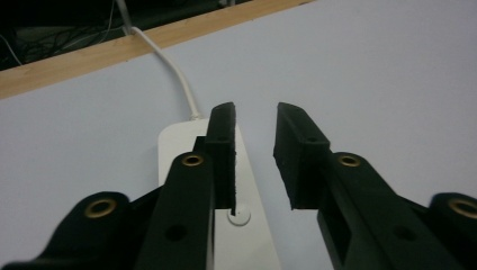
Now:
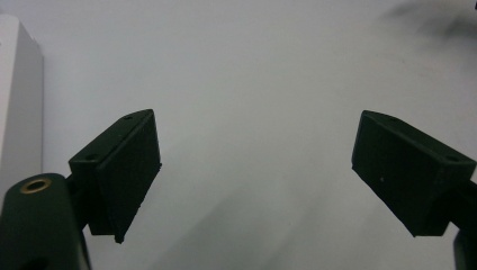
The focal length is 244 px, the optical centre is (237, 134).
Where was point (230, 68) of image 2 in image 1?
[409, 177]
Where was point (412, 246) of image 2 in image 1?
out of view
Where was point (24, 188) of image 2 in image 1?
on the gripper
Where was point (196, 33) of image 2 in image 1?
[361, 120]
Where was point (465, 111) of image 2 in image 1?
out of view
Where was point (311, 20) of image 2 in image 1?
out of view
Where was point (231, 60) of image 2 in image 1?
[407, 165]
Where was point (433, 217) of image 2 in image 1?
on the gripper
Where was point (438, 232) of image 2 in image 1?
on the gripper
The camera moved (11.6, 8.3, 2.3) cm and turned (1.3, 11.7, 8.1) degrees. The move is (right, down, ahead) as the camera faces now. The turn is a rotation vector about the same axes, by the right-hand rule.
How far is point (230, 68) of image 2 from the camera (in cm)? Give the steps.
Same point in image 1: (409, 177)
Lens distortion: small
Without the rotation = (409, 177) rotated by (-1.3, -11.7, -8.1) degrees = (348, 159)
Parallax in x = 348 - 230 = 118 px
Pixels from centre = 348 - 237 = 111 px
Depth = (focal length * move right - pixels from centre * move ahead) / parallax = (244 * 11.6 - 111 * 2.3) / 118 = (2830.4 - 255.3) / 118 = 2575.1 / 118 = 21.8 cm
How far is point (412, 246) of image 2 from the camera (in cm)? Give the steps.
Same point in image 1: out of view, so can't triangulate
Estimated depth ~ 11.9 cm
